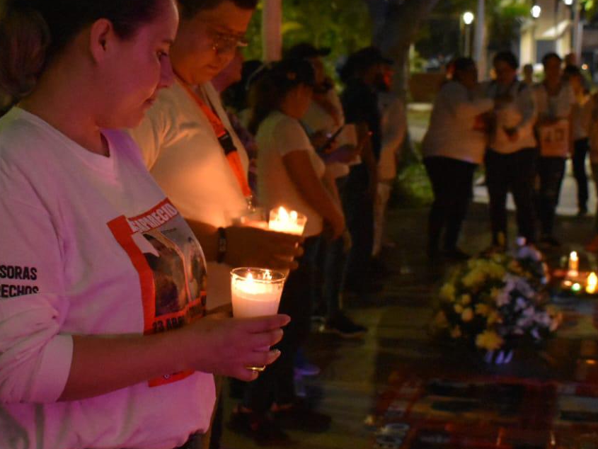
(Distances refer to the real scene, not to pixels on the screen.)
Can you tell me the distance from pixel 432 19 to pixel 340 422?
177ft

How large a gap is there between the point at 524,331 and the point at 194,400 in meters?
5.38

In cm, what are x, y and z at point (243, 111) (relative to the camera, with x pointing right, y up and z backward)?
(-34, 68, -696)

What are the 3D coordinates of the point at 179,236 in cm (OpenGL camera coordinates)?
(-22, -2, -212)

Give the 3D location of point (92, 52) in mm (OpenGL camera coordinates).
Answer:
(-362, 301, -2011)

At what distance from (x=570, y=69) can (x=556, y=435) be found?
8.52 meters

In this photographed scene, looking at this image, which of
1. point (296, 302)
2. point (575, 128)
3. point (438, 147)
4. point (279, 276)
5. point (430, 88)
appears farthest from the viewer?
point (430, 88)

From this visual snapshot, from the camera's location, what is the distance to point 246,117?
641 centimetres

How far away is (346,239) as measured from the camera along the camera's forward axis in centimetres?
752

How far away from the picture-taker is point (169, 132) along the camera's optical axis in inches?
131

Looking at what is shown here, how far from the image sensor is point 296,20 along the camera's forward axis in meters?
26.9

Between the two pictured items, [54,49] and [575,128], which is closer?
[54,49]

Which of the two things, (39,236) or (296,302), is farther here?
(296,302)

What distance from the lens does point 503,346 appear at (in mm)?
7291

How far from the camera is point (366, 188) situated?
352 inches

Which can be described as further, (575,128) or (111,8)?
(575,128)

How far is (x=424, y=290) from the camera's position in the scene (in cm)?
968

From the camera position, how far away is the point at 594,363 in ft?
24.3

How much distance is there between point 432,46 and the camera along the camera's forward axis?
2833 inches

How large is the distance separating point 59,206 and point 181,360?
1.08ft

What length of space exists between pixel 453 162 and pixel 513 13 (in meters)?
45.0

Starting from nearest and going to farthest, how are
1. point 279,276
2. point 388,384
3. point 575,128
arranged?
point 279,276 → point 388,384 → point 575,128

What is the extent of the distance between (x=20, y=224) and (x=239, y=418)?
428 centimetres
